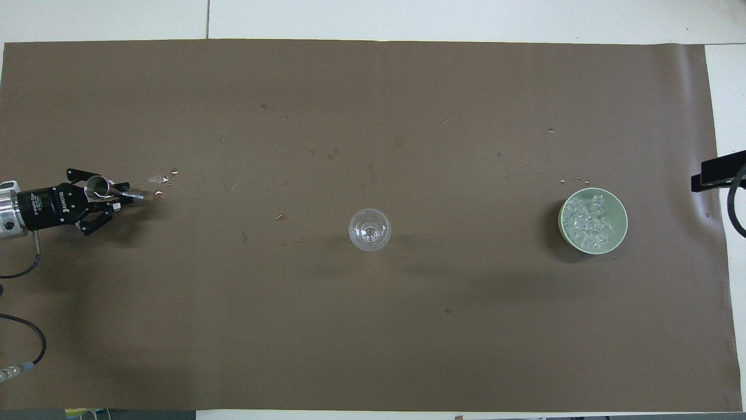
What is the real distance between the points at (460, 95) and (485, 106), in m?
0.060
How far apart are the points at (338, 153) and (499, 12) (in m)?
0.494
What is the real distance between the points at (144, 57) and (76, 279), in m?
0.504
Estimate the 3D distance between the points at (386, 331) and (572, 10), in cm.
83.1
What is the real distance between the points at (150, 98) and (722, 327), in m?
1.315
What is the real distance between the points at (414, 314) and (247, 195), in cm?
43.7
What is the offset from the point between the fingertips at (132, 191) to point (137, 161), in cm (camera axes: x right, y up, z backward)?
-1.8, 6.7, -4.9
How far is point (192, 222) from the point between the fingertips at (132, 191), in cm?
13.3
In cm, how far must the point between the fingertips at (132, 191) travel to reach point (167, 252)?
14.4
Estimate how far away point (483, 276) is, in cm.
84.3
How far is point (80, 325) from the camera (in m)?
0.830
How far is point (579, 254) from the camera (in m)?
0.846
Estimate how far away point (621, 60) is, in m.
0.892
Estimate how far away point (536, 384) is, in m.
0.815
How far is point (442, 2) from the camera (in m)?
0.915
